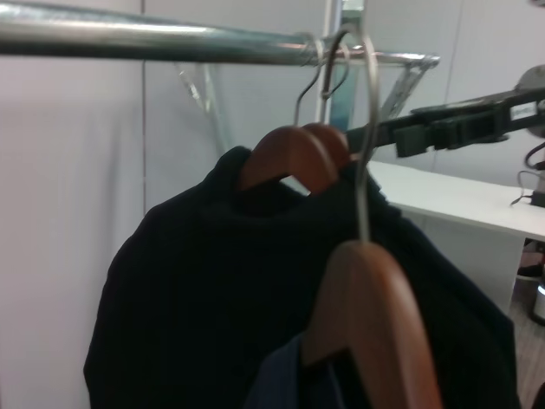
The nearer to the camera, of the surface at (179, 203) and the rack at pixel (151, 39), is the rack at pixel (151, 39).
